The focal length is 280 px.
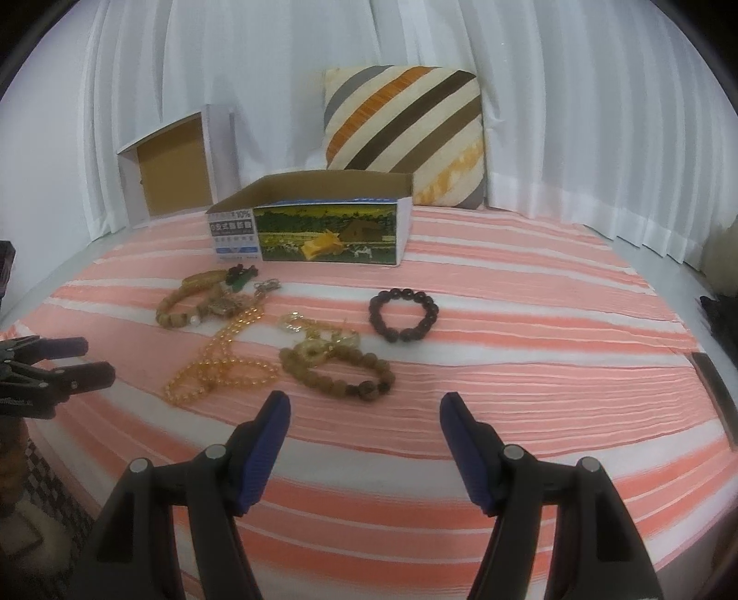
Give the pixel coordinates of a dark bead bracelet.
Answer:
(403, 315)

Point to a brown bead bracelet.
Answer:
[341, 374]

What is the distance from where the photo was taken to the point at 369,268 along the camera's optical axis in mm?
347

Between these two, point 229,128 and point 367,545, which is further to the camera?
point 229,128

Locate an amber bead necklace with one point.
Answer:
(221, 364)

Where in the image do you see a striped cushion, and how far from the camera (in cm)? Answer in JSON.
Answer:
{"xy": [406, 134], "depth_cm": 53.4}

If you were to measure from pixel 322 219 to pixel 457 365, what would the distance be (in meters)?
0.23

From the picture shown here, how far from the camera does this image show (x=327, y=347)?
0.723ft

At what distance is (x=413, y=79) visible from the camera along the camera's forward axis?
1.600ft

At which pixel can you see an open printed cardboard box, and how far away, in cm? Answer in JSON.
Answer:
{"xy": [322, 230], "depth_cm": 33.6}

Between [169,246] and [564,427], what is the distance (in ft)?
2.24

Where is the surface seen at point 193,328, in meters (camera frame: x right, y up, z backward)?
(-0.175, -0.010, -0.256)

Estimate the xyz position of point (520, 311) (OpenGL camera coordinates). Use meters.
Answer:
(0.167, 0.008, -0.268)

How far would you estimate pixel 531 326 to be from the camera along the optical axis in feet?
0.81

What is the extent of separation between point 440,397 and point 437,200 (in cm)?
54.3

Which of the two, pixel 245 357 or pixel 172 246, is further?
pixel 172 246

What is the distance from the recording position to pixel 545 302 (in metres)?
0.28

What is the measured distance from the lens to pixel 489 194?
594 mm

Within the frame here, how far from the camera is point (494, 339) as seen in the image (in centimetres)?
23.4

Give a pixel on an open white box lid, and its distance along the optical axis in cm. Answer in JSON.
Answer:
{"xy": [170, 170], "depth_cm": 69.3}

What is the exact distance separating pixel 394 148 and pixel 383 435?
1.966ft

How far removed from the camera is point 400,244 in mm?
337
